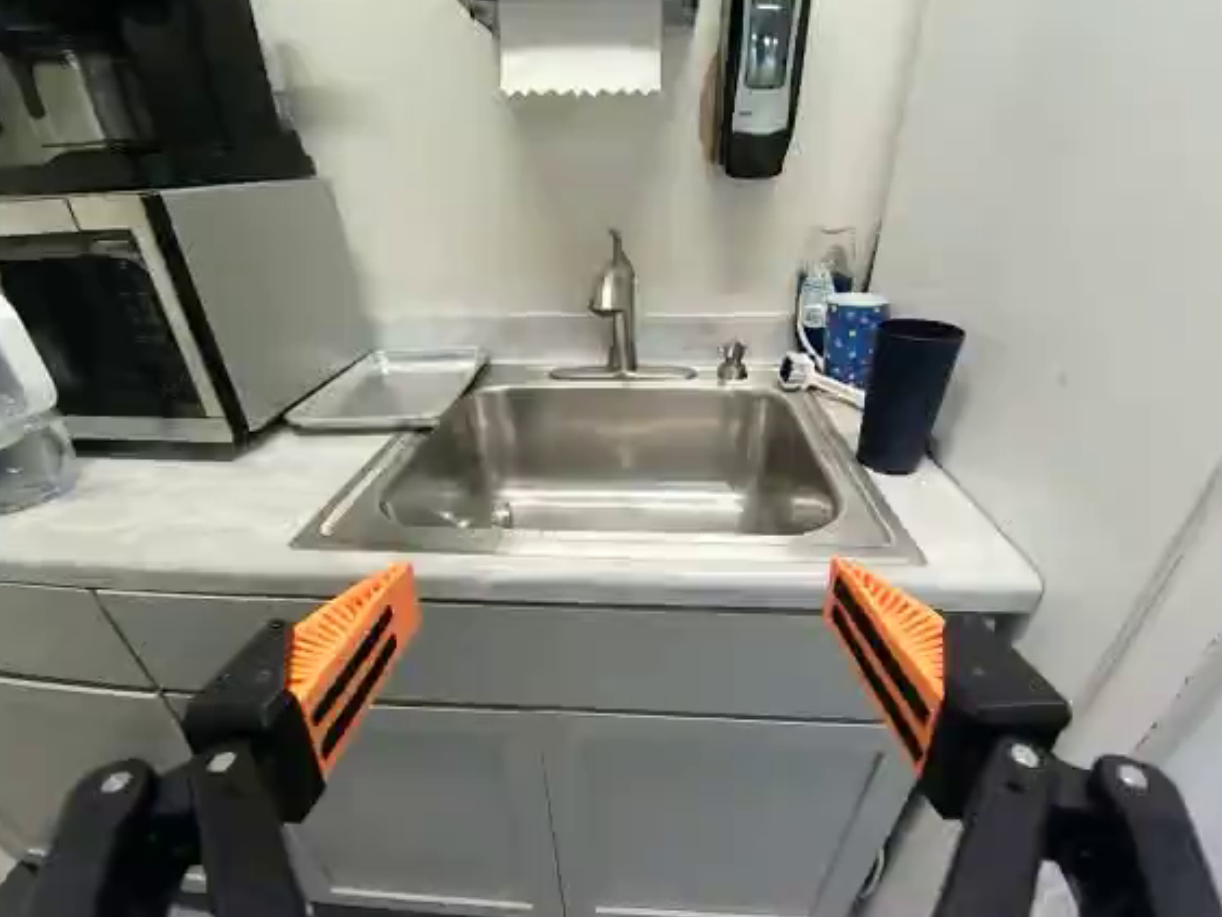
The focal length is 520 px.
**Question:** distance from camera to the microwave?
**Answer:** 58.8cm

**Question:** What's the real length of the dark tumbler, longest dimension?
**Answer:** 17.8cm

**Question:** How far into the scene is the tray, counting from the camera?
**Answer:** 87.6cm

**Question:** Judging from the image, how far is the faucet @ (612, 300) from the smaller blue cup @ (859, 313)?
**Answer:** 39.0cm

